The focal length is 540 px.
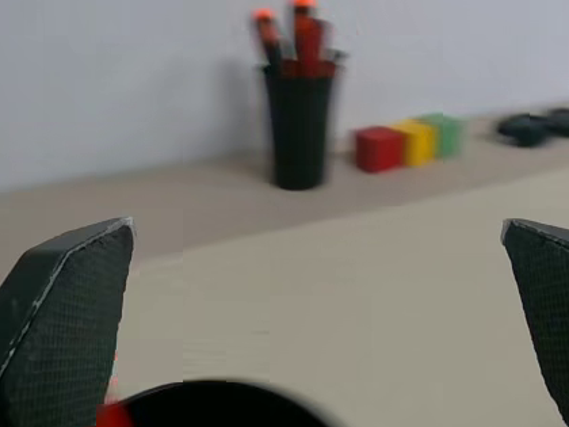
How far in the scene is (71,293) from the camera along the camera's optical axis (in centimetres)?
7.4

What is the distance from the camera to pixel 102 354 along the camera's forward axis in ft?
0.279

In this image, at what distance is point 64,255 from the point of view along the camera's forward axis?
7.5 cm

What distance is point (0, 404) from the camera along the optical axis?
2.27 inches

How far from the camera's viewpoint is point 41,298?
0.067 m

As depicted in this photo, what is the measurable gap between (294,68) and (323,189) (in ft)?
0.413

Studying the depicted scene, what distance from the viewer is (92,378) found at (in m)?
0.081

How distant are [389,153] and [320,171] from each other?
0.086 m

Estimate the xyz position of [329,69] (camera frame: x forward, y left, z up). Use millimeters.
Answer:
(497, -41, 135)

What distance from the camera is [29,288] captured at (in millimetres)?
68

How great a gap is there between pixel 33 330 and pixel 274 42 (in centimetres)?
45.5

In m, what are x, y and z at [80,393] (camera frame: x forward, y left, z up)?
(0.076, 0.029, -0.026)

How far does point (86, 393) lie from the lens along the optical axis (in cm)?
7.8

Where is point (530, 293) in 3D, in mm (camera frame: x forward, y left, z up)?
(94, -42, -14)

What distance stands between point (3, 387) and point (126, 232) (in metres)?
0.045

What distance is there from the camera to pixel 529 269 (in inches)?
3.72

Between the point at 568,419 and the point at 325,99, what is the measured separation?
446mm
